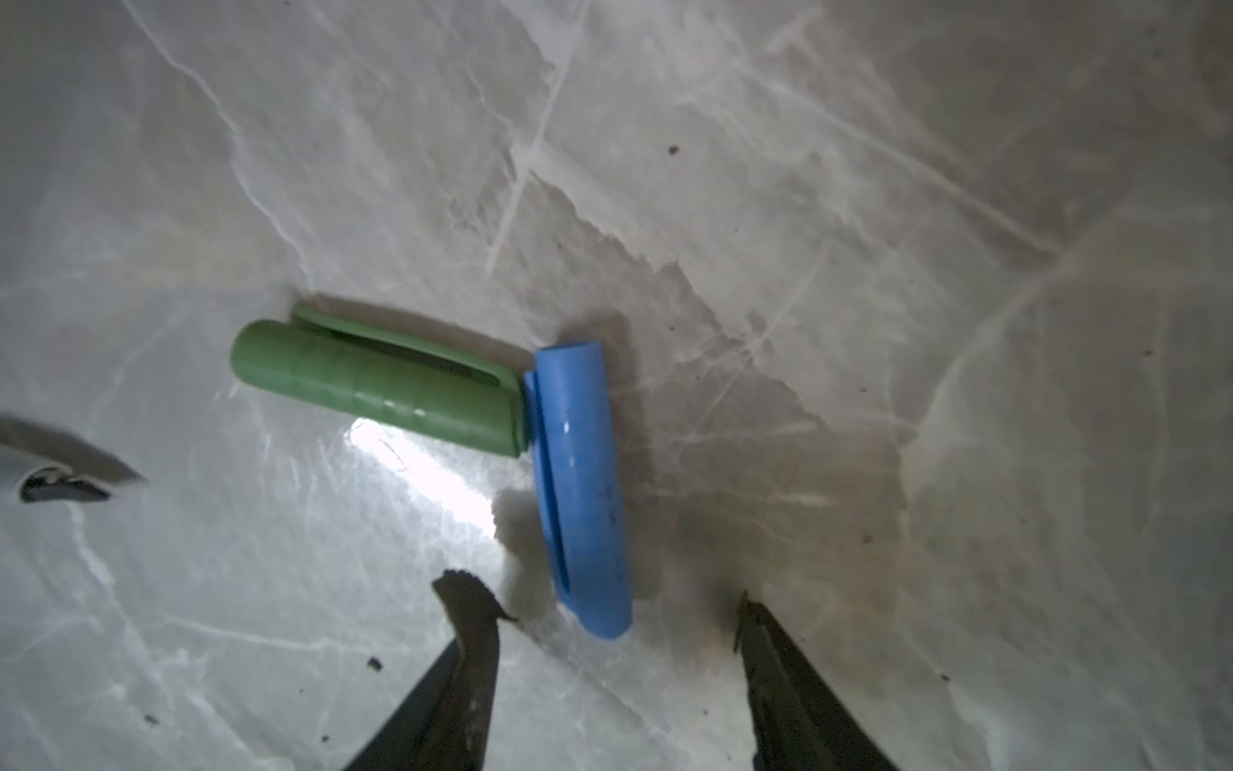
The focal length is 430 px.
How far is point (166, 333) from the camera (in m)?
0.096
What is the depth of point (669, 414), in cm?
9.2
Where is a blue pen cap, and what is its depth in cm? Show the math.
Position in the image: (567, 387)
Endpoints: (559, 345), (598, 636)
Size in the image = sqrt((598 - 559)**2 + (636 - 345)**2) = 294 px
Actual size ~ 5.7 cm
Depth = focal length * actual size / size in the image = 430 * 5.7 / 294 = 8.3 cm
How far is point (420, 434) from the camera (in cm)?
8.7
